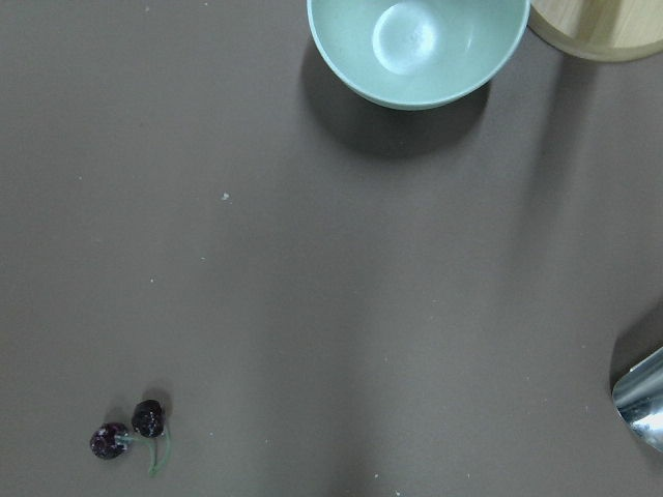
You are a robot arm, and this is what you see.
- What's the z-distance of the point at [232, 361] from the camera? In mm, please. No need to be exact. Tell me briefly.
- It's 352 mm away.
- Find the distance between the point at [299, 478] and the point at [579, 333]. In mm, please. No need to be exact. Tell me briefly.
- About 223 mm.
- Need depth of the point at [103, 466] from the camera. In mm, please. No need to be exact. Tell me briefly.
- Roughly 358 mm.
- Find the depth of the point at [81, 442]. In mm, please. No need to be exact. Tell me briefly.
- 360 mm or so.
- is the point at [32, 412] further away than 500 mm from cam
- no
